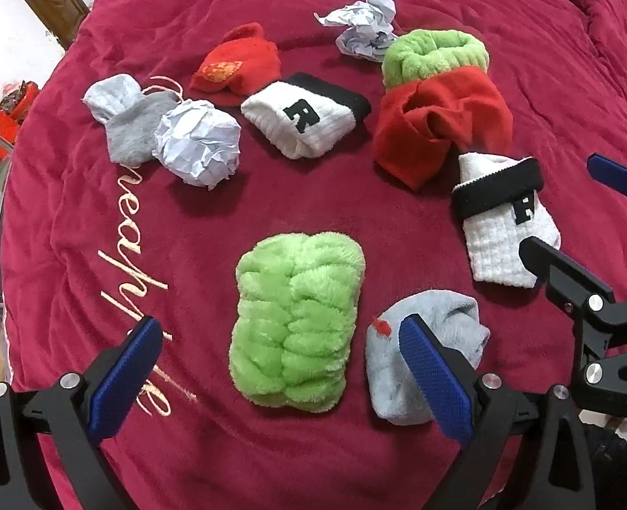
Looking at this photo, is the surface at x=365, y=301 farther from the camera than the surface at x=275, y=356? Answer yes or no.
Yes.
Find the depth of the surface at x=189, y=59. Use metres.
0.218m.
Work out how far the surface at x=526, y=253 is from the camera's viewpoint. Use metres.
0.136m.
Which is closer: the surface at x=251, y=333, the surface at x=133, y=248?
The surface at x=251, y=333.
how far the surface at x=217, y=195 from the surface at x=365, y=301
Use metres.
0.118m.
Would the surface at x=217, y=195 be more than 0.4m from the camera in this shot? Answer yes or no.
No.
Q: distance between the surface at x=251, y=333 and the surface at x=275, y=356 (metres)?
0.015m.
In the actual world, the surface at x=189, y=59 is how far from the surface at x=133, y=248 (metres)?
0.189m.
